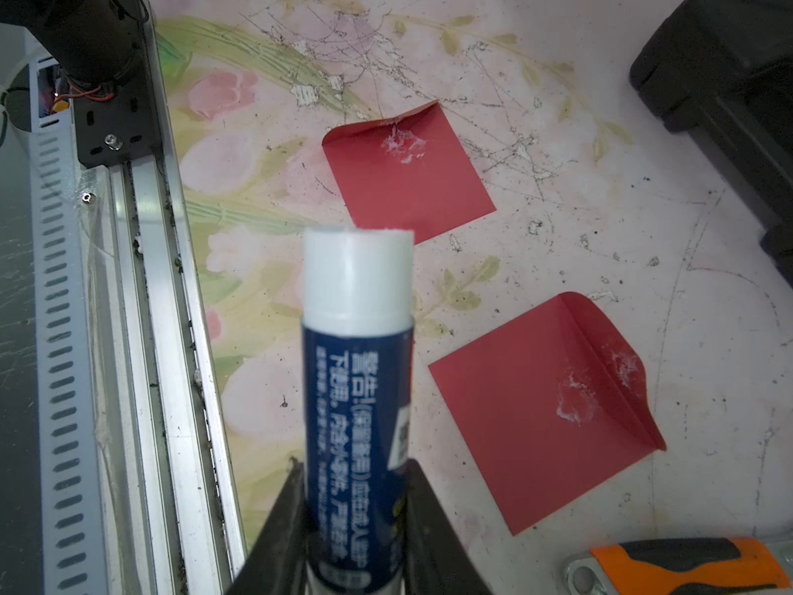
Could the gripper sweep through the whole left half of the photo and hit the square red paper envelope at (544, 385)? No.
Which side should I shove the square red paper envelope from, left or right, so it slides out of the frame across the closer side edge? Left.
